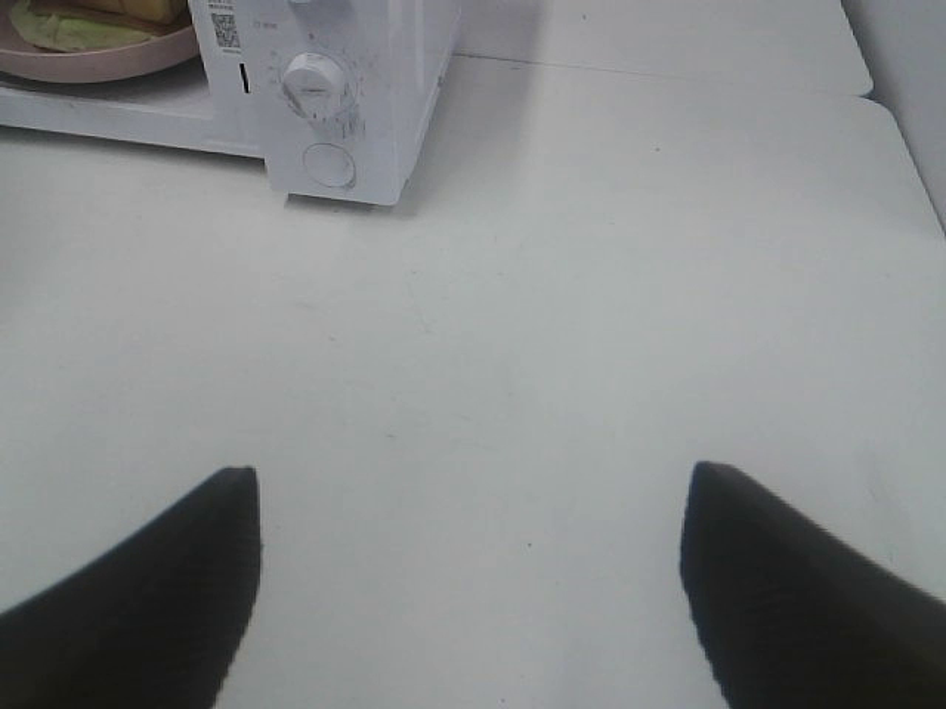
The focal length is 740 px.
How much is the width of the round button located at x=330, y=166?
It measures about 3.4 cm.

